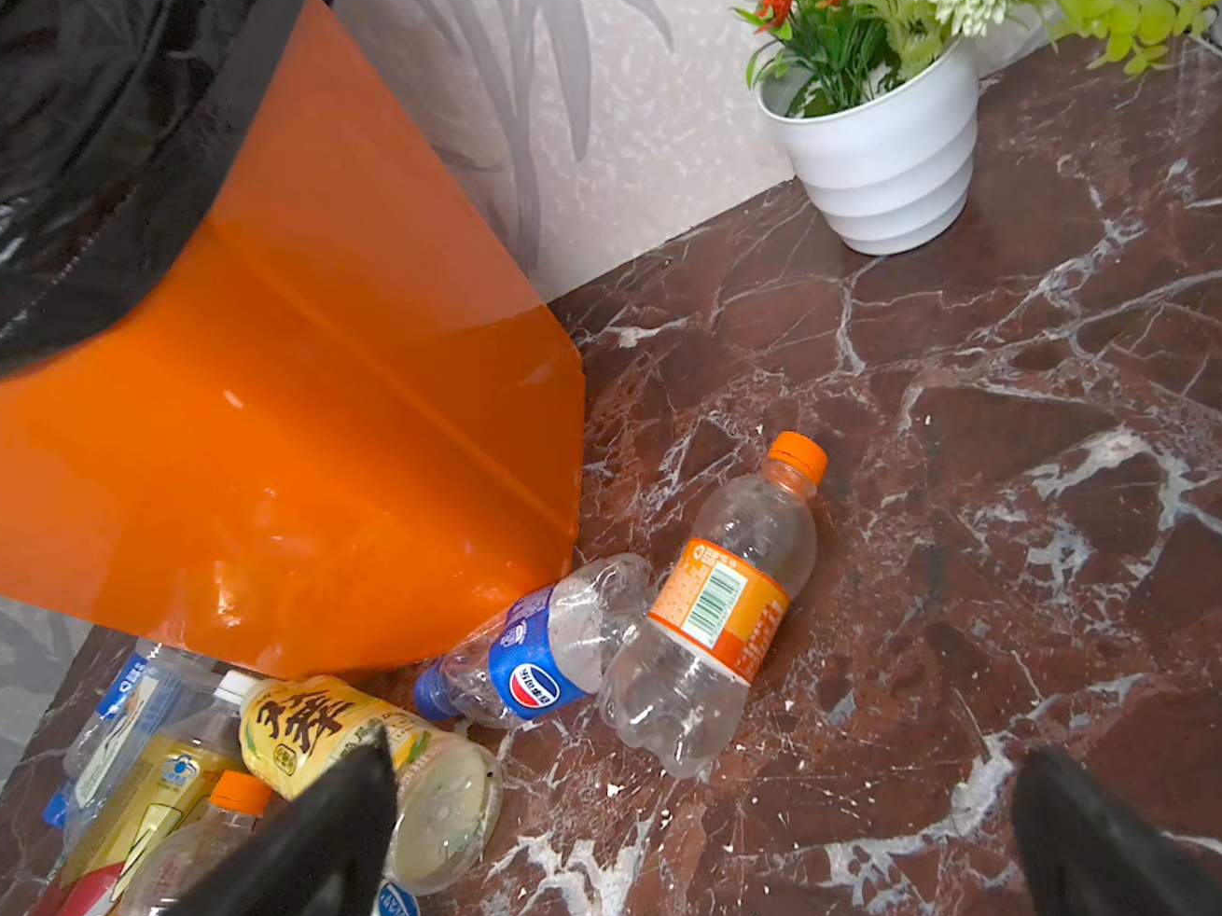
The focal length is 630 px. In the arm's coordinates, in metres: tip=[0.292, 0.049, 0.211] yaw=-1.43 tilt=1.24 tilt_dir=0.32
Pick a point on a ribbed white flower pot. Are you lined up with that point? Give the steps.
Ribbed white flower pot: pixel (883, 152)
Going straight down, the gripper lands at: (942, 913)
Error right in the picture: about 0.070 m, ignoring height (the point only appears left of the landing spot because of the viewpoint)
Error up in the picture: about 0.320 m
Picture right, in the arm's axes = (cos(yaw), sin(yaw)) = (cos(-1.43), sin(-1.43)) = (0.140, -0.990)
Picture up, in the arm's axes = (-sin(yaw), cos(yaw)) = (0.990, 0.140)
Move = error right * picture right + error up * picture up = 0.070 * (0.140, -0.990) + 0.320 * (0.990, 0.140) = (0.327, -0.024) m
New position = tip + move = (0.292, 0.049) + (0.327, -0.024) = (0.619, 0.025) m
Length of the move = sqrt(0.327^2 + (-0.024)^2) = 0.328 m
Lined up (within 0.02 m)? 0.328 >= 0.02, so no
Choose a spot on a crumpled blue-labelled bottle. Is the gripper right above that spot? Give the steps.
Crumpled blue-labelled bottle: pixel (538, 656)
Going straight down, the gripper lands at: (942, 913)
Error right in the picture: about -0.167 m
Error up in the picture: about 0.105 m
Picture right, in the arm's axes = (cos(yaw), sin(yaw)) = (cos(-1.43), sin(-1.43)) = (0.140, -0.990)
Picture up, in the arm's axes = (-sin(yaw), cos(yaw)) = (0.990, 0.140)
Move = error right * picture right + error up * picture up = -0.167 * (0.140, -0.990) + 0.105 * (0.990, 0.140) = (0.081, 0.180) m
New position = tip + move = (0.292, 0.049) + (0.081, 0.180) = (0.373, 0.229) m
Length of the move = sqrt(0.081^2 + 0.180^2) = 0.197 m
Lined up (within 0.02 m)? 0.197 >= 0.02, so no
